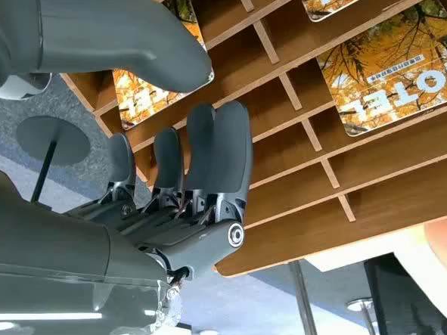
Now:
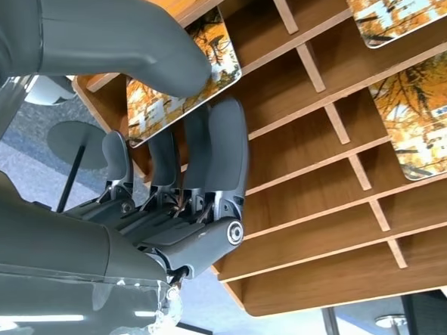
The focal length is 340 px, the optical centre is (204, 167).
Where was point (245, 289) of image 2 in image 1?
hidden
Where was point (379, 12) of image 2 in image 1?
out of view
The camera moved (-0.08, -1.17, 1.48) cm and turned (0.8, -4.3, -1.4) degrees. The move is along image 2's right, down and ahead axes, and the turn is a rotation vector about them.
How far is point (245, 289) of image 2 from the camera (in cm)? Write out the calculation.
In image 1: hidden, so can't triangulate
Depth by eye: about 17.6 cm
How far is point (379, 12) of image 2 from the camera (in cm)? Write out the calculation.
In image 1: out of view, so can't triangulate
Depth by eye: about 8.7 cm
